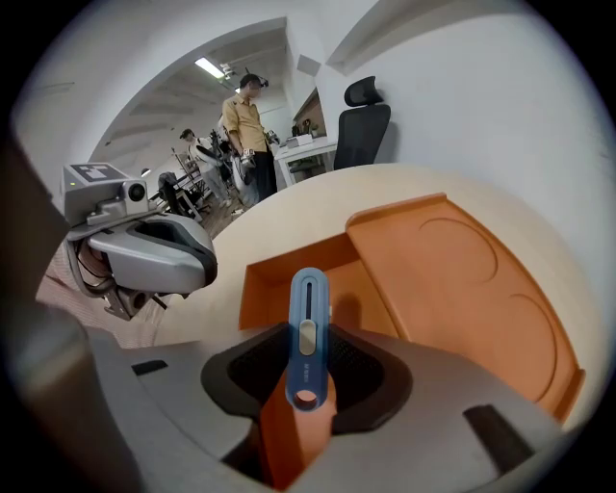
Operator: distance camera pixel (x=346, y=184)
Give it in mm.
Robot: 409 millimetres.
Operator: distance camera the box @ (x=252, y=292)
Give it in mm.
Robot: 157 millimetres.
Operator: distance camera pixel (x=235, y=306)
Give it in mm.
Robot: 204 millimetres.
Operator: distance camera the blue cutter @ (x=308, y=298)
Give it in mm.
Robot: 105 millimetres.
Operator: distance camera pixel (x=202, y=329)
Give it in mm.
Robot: 184 millimetres.
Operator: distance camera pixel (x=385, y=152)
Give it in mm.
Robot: 840 millimetres.
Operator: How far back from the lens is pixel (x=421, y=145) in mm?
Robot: 531 millimetres.
